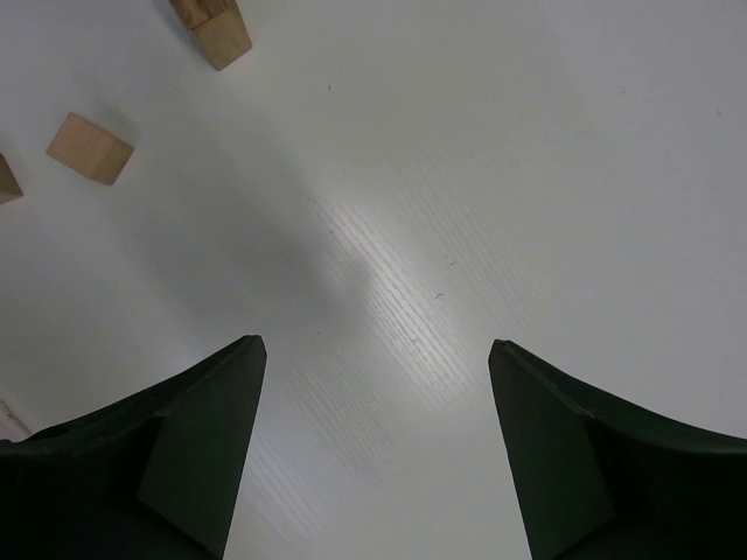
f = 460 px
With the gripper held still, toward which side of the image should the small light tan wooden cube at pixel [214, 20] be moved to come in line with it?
right
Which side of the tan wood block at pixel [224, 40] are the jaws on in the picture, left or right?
right
